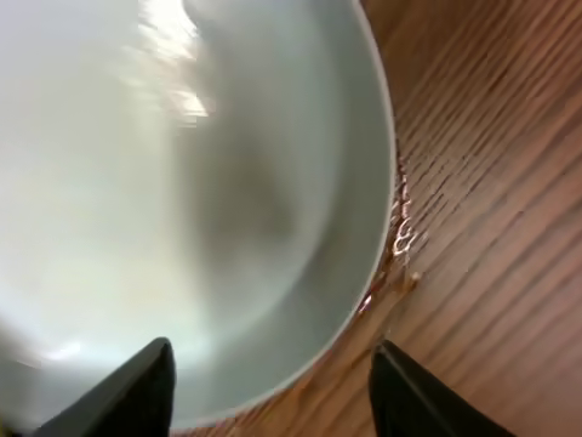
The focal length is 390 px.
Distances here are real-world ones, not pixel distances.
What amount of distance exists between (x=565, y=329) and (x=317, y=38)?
0.449 feet

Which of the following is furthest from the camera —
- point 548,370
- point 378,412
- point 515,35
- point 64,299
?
point 548,370

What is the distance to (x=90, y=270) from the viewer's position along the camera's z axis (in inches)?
5.20

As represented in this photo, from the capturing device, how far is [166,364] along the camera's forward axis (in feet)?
0.293

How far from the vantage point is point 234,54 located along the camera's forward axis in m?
0.108

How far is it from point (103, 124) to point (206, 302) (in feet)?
0.224

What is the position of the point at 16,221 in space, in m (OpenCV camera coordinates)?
(-0.091, 0.001, 0.124)

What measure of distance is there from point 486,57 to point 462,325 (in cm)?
9.2

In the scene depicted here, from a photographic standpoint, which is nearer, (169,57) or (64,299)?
(169,57)

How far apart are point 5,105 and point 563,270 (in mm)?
187

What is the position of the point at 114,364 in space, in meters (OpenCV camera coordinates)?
(-0.068, 0.056, 0.147)

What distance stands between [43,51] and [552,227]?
6.52 inches

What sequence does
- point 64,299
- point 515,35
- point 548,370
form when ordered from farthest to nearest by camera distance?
point 548,370 → point 64,299 → point 515,35

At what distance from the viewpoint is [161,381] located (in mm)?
85

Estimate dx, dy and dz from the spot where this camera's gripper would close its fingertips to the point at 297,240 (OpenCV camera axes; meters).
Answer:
(0.007, -0.027, 0.036)

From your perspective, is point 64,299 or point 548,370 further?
point 548,370

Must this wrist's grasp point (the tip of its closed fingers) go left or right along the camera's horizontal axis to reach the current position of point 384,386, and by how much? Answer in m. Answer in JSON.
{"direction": "right", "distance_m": 0.025}

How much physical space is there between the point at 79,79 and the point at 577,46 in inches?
5.49

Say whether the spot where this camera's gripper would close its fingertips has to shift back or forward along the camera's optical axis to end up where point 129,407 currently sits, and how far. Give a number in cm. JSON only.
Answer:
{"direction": "back", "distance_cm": 2.9}

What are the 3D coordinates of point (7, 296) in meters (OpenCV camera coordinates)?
(-0.101, 0.028, 0.135)

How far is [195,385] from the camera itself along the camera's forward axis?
5.82 inches

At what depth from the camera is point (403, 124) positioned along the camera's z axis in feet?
0.389

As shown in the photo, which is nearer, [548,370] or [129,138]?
[129,138]

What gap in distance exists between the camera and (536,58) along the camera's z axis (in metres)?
0.113

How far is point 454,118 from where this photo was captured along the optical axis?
0.118 metres

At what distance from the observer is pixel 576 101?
0.387 feet

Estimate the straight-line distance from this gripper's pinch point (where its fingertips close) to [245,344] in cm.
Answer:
5.3
